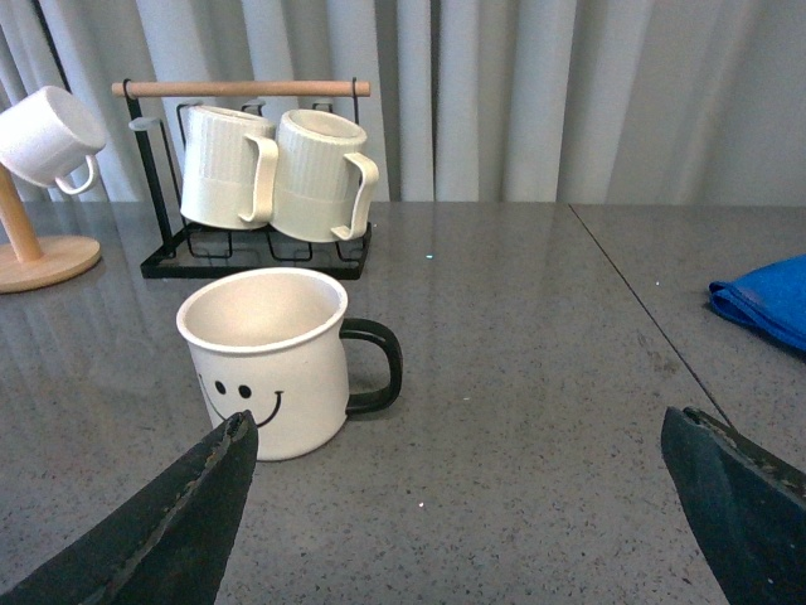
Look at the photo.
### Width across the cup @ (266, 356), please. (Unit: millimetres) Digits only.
103

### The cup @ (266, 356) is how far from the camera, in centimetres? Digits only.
25.4

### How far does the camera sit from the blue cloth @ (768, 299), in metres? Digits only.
0.410

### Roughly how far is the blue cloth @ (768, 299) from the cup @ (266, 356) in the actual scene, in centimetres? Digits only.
40.4

